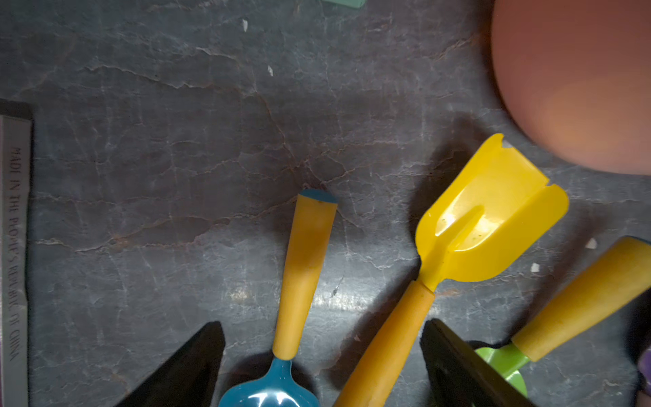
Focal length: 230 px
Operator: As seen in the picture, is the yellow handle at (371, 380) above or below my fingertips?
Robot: below
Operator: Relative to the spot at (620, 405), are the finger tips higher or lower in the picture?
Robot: higher
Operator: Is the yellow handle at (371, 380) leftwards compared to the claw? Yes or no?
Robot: no
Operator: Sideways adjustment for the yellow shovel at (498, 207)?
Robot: right by 11.9 centimeters
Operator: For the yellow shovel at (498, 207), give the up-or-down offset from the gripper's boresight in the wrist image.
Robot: up by 1.5 centimeters
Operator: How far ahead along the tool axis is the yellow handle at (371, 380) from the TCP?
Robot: 2.0 centimeters
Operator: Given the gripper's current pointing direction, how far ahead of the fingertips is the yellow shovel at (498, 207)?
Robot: 7.4 centimeters
